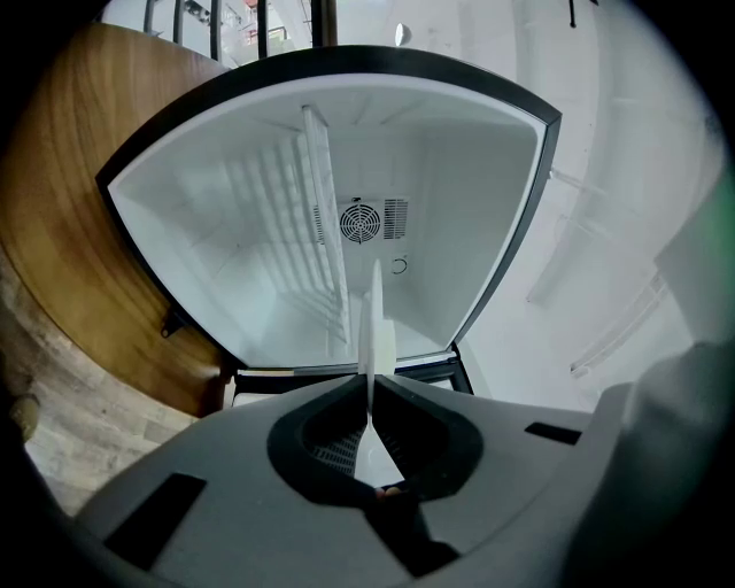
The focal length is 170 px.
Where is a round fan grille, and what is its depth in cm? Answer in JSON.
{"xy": [358, 222], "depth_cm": 35.2}
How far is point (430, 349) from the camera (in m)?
0.34
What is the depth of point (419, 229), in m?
0.38
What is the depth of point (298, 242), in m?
0.36
